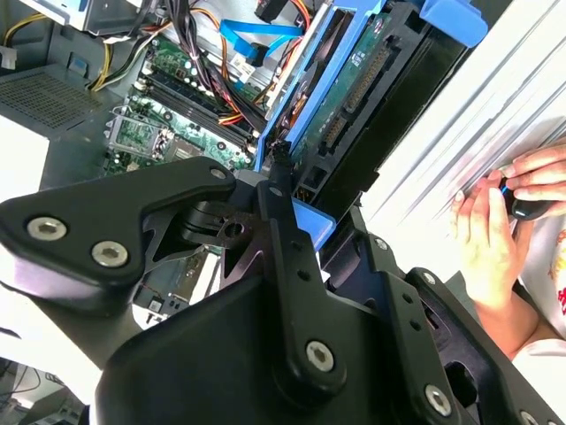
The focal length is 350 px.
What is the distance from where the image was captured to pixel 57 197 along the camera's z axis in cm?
7.1

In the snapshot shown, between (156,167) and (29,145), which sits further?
(29,145)

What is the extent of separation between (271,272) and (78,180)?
0.43 meters

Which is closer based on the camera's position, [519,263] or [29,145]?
[29,145]

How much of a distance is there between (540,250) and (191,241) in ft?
2.15

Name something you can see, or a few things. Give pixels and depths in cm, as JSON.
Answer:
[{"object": "blue carrier", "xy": [305, 221], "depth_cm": 12.8}]

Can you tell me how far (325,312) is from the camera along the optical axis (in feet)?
0.25

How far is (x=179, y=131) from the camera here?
0.45m

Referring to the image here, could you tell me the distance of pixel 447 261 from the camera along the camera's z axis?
0.54 m

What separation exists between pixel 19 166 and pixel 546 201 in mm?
579

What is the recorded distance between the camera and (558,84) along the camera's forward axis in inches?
15.93

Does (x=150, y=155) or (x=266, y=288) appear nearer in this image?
(x=266, y=288)

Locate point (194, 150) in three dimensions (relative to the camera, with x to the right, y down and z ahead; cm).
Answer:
(-11.4, -7.8, 45.8)

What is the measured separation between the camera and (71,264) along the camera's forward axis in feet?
0.20

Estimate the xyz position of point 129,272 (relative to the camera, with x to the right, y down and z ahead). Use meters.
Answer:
(-0.028, 0.011, 0.065)

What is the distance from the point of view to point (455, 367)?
0.10 metres

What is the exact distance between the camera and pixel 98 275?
0.06m

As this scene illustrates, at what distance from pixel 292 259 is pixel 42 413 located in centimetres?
270.4
